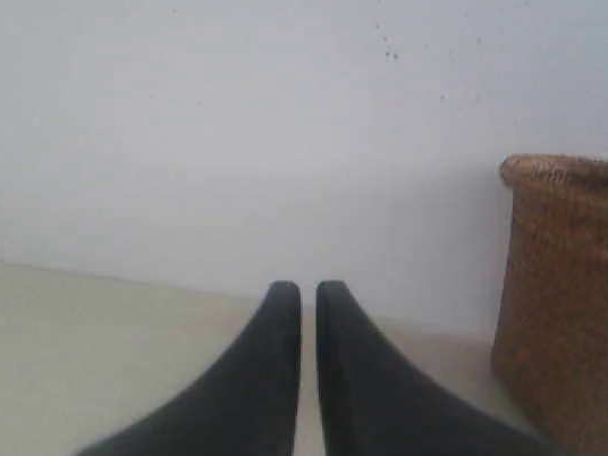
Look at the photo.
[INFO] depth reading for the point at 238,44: 24.9 inches
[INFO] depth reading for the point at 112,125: 26.9 inches
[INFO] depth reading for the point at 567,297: 19.1 inches
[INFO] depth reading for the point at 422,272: 27.7 inches
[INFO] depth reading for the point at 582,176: 25.2 inches
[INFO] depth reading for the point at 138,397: 20.2 inches
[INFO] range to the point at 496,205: 26.2 inches
